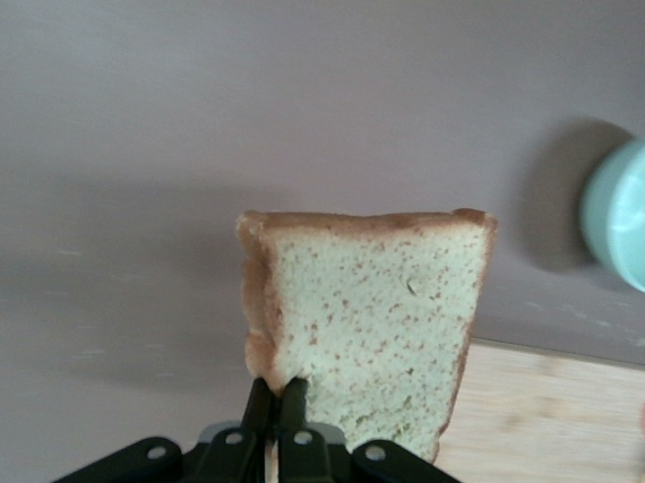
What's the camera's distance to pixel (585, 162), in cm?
~33.9 centimetres.

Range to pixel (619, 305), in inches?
~14.7 inches.

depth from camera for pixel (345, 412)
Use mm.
~160 millimetres.

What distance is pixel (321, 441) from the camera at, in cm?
~11.6 centimetres.

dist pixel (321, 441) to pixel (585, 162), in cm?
~32.1 centimetres.

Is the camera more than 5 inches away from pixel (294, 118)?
Yes.

